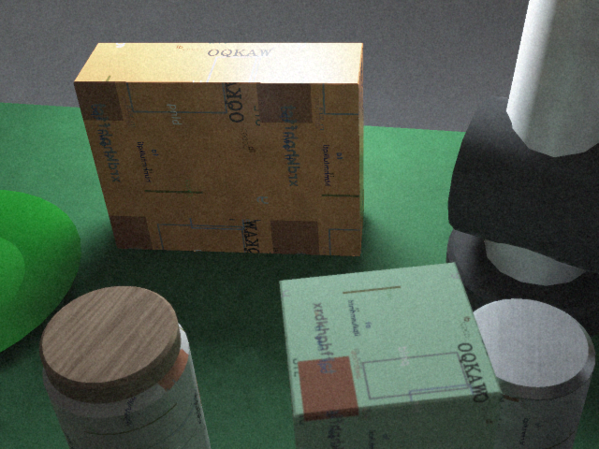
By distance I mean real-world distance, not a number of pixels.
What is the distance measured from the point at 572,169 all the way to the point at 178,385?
0.875 ft

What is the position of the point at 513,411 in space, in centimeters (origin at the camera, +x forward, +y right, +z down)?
(38.7, 10.2, 8.9)

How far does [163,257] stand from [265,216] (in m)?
0.093

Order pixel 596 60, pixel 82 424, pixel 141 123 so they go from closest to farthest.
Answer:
pixel 82 424, pixel 596 60, pixel 141 123

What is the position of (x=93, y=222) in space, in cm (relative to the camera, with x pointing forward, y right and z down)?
(68.8, -17.5, -0.2)

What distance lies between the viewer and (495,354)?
395 millimetres

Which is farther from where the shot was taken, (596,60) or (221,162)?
(221,162)

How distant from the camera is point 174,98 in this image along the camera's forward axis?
560mm

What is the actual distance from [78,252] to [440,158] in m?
0.326

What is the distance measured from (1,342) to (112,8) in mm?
2420

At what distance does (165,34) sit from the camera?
8.620 ft

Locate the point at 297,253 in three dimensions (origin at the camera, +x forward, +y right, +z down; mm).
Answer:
(640, -2, 23)

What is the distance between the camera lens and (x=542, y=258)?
0.537 meters

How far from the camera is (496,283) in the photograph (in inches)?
21.84

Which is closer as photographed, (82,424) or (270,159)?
(82,424)

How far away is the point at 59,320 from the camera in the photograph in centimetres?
41.1

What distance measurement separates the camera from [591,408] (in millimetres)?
514

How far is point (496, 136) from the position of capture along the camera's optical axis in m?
0.514

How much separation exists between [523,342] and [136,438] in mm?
197

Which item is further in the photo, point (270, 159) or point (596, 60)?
point (270, 159)

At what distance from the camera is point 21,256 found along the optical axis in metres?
0.652

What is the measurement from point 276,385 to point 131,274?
0.537 ft

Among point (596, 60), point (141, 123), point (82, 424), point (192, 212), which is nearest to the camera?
point (82, 424)
